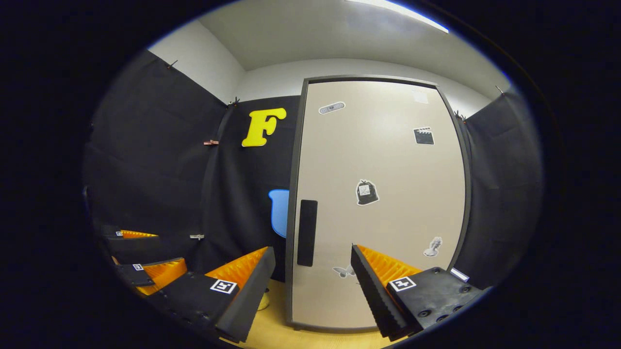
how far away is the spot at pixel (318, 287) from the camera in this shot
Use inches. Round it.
10 in
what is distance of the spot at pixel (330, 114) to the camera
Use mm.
319 mm
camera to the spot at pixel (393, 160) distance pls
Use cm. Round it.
26 cm
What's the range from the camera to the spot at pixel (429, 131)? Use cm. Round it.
24 cm
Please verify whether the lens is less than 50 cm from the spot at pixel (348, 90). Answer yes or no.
yes
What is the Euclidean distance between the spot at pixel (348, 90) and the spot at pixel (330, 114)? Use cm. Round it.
9 cm
